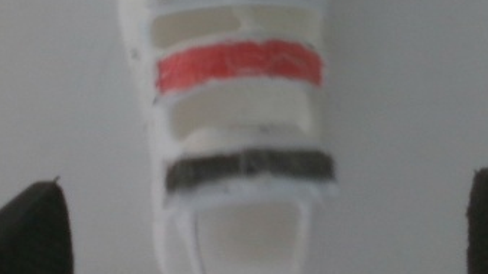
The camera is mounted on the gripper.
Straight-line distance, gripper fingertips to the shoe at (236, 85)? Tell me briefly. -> The Euclidean distance from the gripper fingertips to the shoe at (236, 85) is 3.8 cm.
